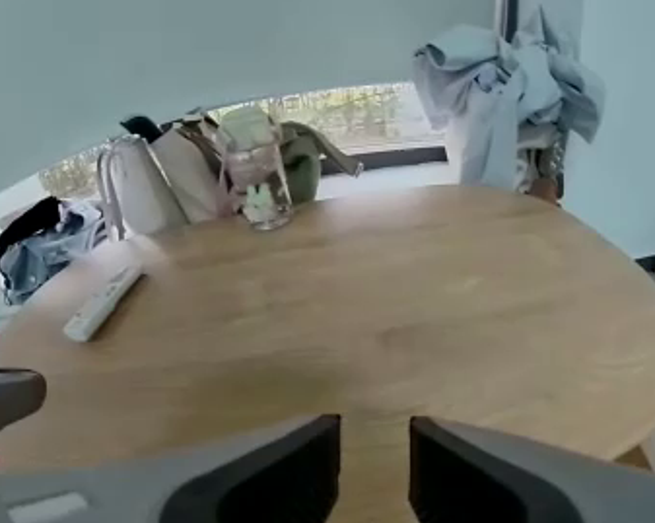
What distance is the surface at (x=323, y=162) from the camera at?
30.7 inches.
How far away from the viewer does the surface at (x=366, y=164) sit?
32.7 inches.
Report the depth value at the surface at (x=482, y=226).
15.2 inches.
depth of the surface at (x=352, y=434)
7.6 inches.
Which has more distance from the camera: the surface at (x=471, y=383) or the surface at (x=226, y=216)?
The surface at (x=226, y=216).
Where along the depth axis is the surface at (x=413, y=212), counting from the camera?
17.7 inches.
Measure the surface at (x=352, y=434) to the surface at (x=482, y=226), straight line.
13.2 inches.
